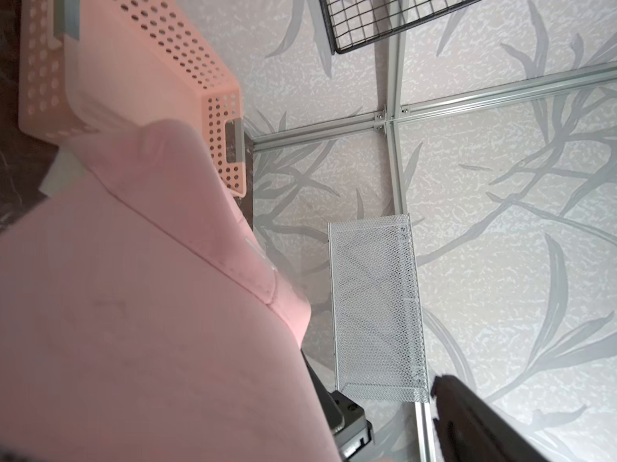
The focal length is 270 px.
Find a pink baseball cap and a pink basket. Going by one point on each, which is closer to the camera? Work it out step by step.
Pink baseball cap: at (184, 382), depth ~ 7.8 cm
Pink basket: at (120, 65), depth ~ 35.4 cm
Comparison: 7.8 < 35.4
Closer: pink baseball cap
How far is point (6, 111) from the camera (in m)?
0.241
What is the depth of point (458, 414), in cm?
8.0
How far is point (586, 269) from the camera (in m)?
0.581
